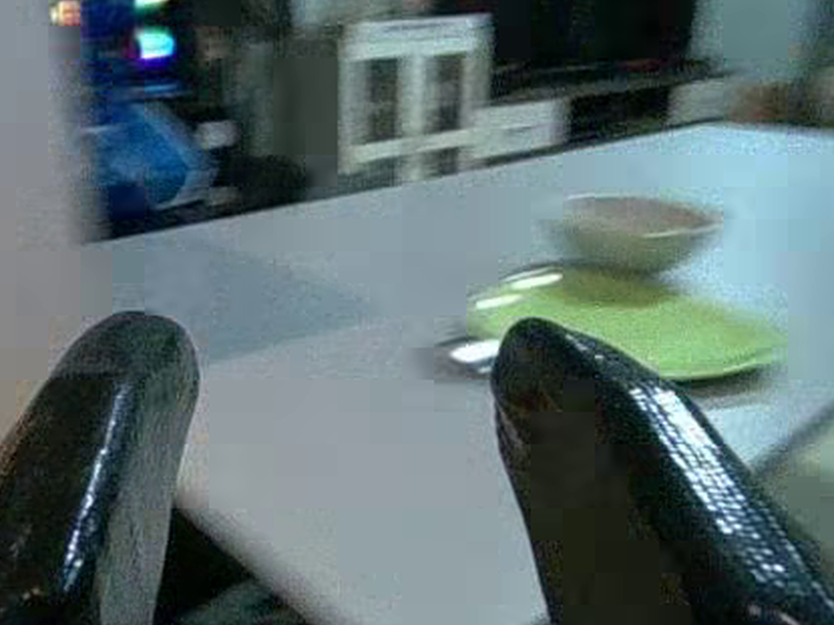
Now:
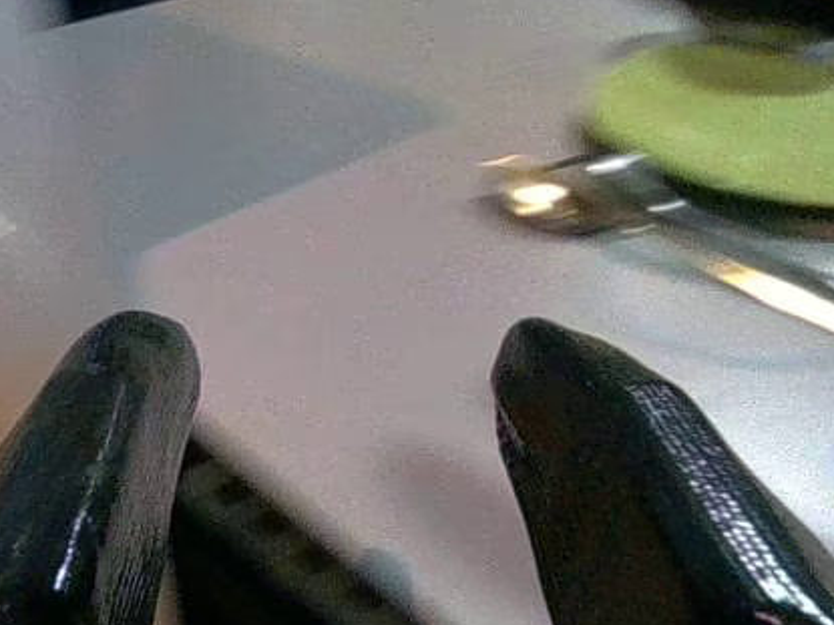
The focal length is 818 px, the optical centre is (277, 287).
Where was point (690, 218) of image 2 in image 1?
hidden
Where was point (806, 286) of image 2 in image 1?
hidden
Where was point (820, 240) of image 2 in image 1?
hidden
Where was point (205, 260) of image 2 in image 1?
[196, 395]
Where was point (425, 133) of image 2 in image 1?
[368, 323]
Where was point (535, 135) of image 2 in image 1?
[446, 328]
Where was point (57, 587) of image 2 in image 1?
on the gripper
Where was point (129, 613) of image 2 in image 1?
on the gripper
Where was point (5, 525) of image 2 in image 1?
on the gripper
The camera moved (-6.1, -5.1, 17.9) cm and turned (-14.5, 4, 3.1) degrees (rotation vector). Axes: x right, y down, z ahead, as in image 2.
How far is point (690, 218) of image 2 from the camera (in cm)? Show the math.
Match in image 1: hidden, so can't triangulate
Depth: about 37.5 cm
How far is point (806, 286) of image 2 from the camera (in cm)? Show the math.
Match in image 1: hidden, so can't triangulate
Depth: about 32.7 cm
